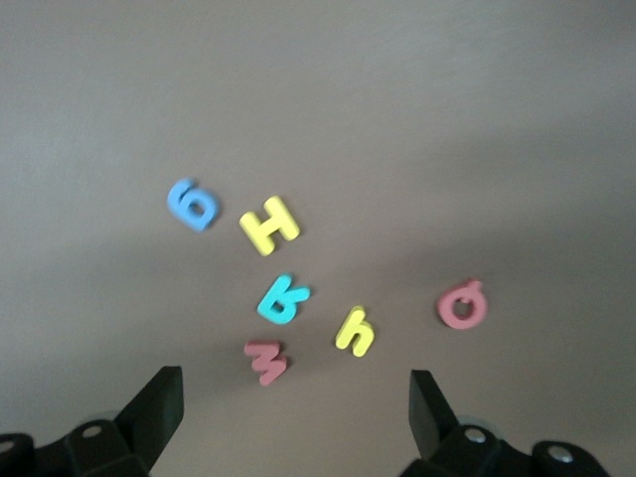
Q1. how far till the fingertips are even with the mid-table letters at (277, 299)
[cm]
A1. 11.2 centimetres

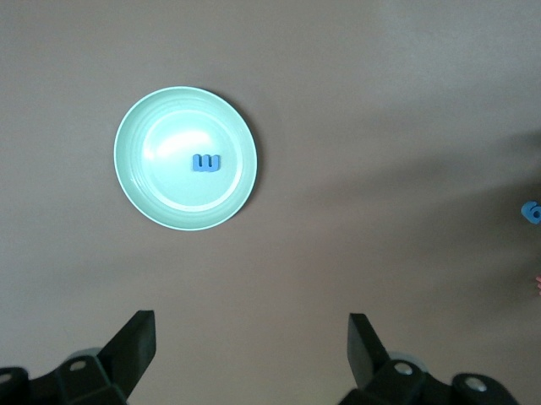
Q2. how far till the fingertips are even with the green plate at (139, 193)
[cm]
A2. 31.7 centimetres

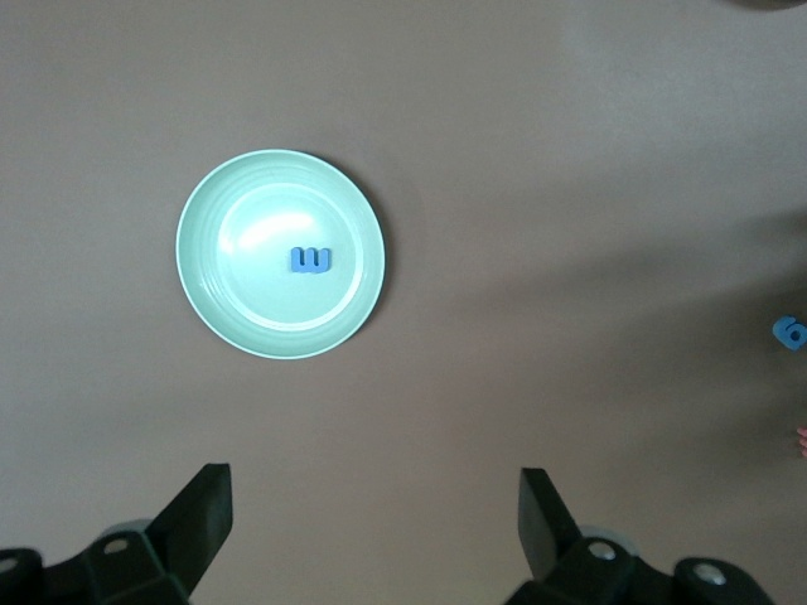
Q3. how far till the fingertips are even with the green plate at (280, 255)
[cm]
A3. 32.9 centimetres

